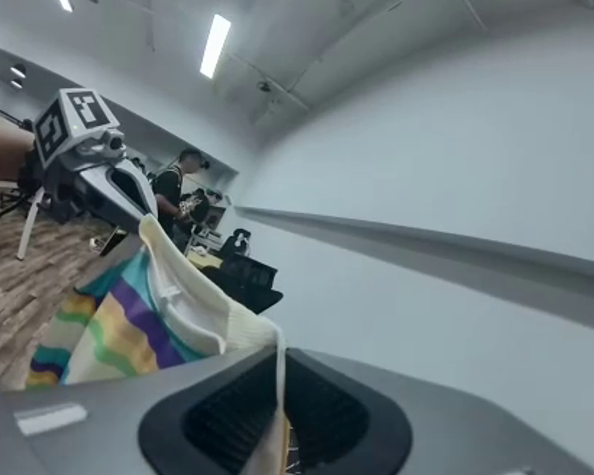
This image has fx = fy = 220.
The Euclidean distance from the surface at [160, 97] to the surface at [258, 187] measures 8.3 ft.
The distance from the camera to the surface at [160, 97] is 10.1 ft.
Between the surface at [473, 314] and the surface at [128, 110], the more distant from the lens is the surface at [128, 110].
